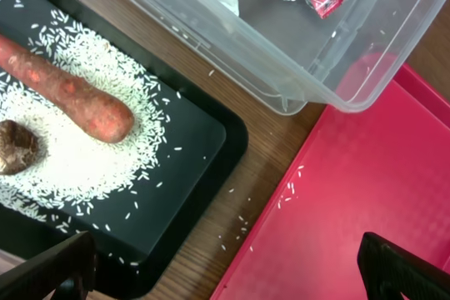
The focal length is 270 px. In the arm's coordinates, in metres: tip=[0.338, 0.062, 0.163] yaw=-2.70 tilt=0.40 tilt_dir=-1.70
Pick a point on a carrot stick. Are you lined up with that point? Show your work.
Carrot stick: at (54, 79)
Spot straight below the gripper: (189, 164)
Error right in the image ~ -0.101 m
Error up in the image ~ 0.072 m
Image right, in the arm's axes = (cos(yaw), sin(yaw)) = (cos(-2.70), sin(-2.70)) = (-0.904, -0.427)
Image up, in the arm's axes = (-sin(yaw), cos(yaw)) = (0.427, -0.904)
Move = error right * image right + error up * image up = -0.101 * (-0.904, -0.427) + 0.072 * (0.427, -0.904) = (0.122, -0.022) m
Target = tip + move = (0.338, 0.062) + (0.122, -0.022) = (0.460, 0.040) m
Length of the move = sqrt(0.122**2 + (-0.022)**2) = 0.124 m
Lined up (within 0.02 m)? 0.124 >= 0.02, so no
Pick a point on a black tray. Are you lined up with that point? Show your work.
Black tray: at (204, 154)
Spot straight below the gripper: (189, 164)
Error right in the image ~ 0.015 m
Error up in the image ~ 0.009 m
Image right, in the arm's axes = (cos(yaw), sin(yaw)) = (cos(-2.70), sin(-2.70)) = (-0.904, -0.427)
Image up, in the arm's axes = (-sin(yaw), cos(yaw)) = (0.427, -0.904)
Move = error right * image right + error up * image up = 0.015 * (-0.904, -0.427) + 0.009 * (0.427, -0.904) = (-0.010, -0.015) m
Target = tip + move = (0.338, 0.062) + (-0.010, -0.015) = (0.328, 0.047) m
Length of the move = sqrt((-0.010)**2 + (-0.015)**2) = 0.018 m
Lined up (within 0.02 m)? 0.018 < 0.02, so yes
